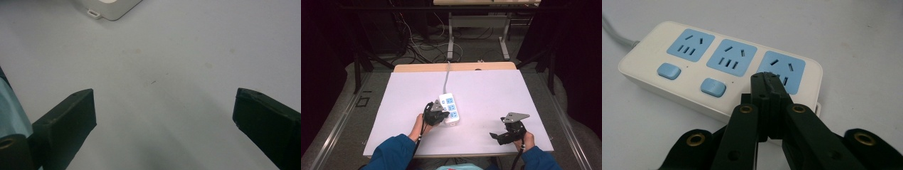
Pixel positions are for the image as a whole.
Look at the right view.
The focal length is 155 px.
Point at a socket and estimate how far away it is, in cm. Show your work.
Location: (783, 71)
Edges: (760, 65), (800, 78)
Apparent size = √((800 − 760)² + (78 − 65)²) = 42 px
Actual size ≈ 3.3 cm
Distance = focal length × actual size / apparent size = 155 × 3.3 / 42 = 12.2 cm
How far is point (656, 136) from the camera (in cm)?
12.9
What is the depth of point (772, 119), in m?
0.08
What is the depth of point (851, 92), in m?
0.14
